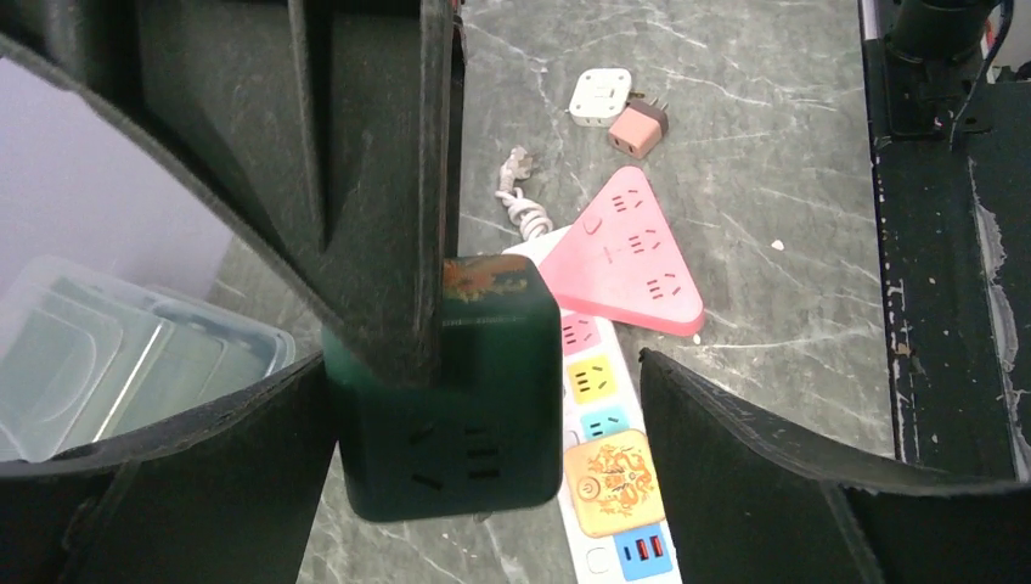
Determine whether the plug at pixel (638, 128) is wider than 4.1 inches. No.
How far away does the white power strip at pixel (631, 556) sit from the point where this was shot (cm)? 35.8 centimetres.
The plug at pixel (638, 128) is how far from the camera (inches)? 19.8 inches.
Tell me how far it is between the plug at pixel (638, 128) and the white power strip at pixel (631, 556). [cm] 37.1 centimetres.
